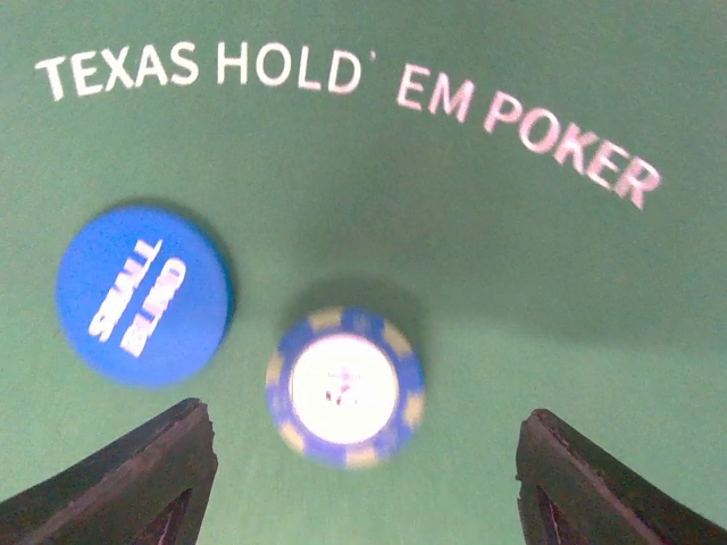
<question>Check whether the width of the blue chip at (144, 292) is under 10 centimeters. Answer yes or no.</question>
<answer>yes</answer>
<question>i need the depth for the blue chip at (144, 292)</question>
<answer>11.8 centimeters</answer>
